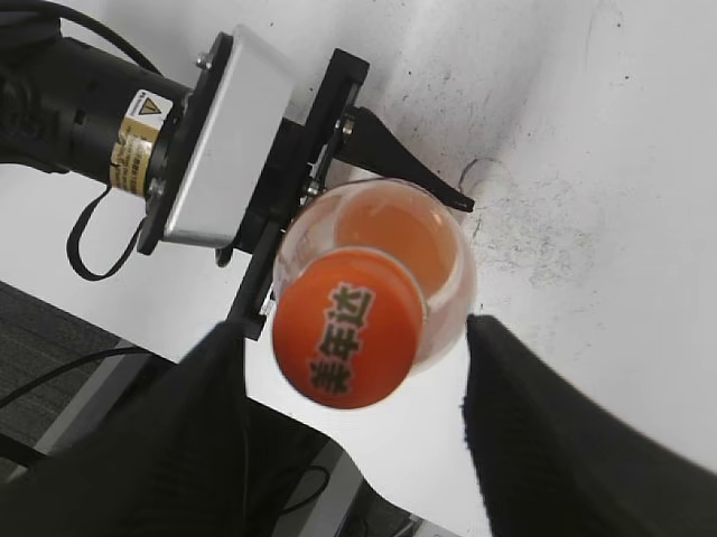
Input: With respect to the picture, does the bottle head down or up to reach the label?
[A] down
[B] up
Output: B
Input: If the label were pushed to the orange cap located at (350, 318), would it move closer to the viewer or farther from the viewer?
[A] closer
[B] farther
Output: A
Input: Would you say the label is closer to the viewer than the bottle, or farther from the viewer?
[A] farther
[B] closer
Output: A
